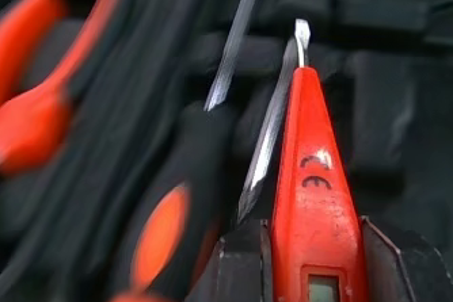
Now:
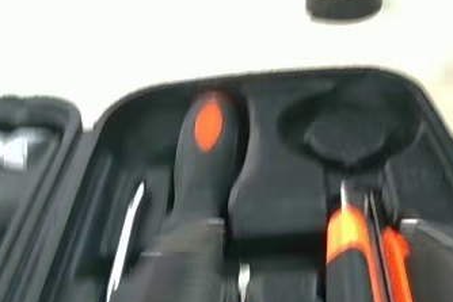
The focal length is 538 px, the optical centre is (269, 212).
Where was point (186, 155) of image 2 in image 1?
out of view
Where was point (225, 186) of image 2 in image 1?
out of view
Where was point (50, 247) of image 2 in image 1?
out of view
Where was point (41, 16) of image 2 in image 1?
out of view
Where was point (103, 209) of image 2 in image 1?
out of view
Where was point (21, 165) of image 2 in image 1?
out of view
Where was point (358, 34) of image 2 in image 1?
out of view
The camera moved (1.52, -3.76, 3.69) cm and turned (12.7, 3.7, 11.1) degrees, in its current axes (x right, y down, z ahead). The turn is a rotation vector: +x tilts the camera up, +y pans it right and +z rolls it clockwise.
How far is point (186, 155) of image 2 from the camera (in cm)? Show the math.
Same point in image 1: out of view, so can't triangulate
Depth by eye ≈ 20.7 cm
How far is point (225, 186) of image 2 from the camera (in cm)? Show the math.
Same point in image 1: out of view, so can't triangulate
Depth by eye ≈ 19.6 cm
